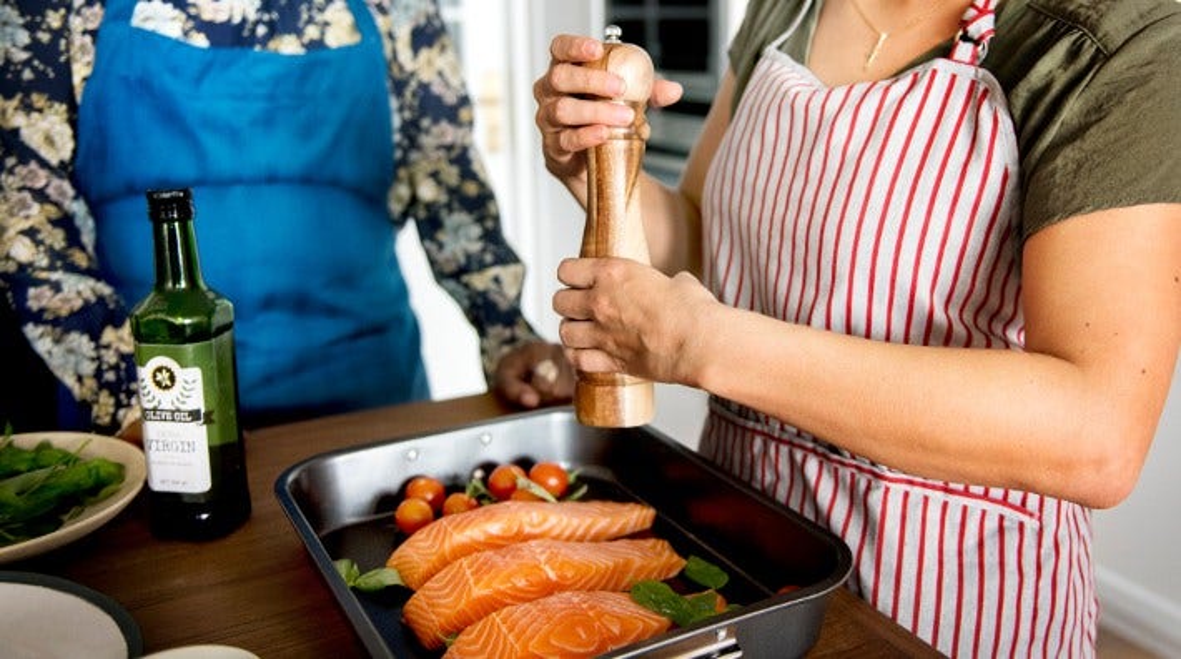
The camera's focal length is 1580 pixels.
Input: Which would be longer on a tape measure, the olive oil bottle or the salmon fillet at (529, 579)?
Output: olive oil bottle
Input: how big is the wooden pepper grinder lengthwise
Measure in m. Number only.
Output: 0.246
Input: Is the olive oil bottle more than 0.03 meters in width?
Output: Yes.
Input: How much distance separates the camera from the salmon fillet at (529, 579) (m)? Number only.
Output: 1.022
